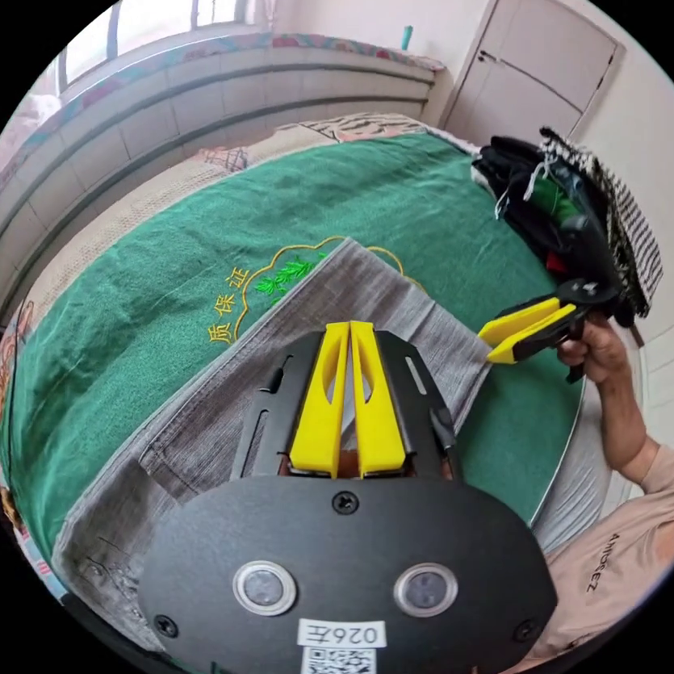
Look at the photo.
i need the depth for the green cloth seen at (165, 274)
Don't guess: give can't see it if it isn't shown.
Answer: 299 mm
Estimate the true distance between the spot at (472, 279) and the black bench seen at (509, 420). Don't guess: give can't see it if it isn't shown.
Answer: can't see it
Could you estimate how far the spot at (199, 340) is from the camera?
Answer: 281 mm
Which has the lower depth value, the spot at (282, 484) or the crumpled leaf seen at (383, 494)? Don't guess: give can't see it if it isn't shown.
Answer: can't see it
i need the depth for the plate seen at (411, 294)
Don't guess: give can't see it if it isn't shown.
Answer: can't see it
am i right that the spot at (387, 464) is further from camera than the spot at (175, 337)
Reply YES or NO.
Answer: NO
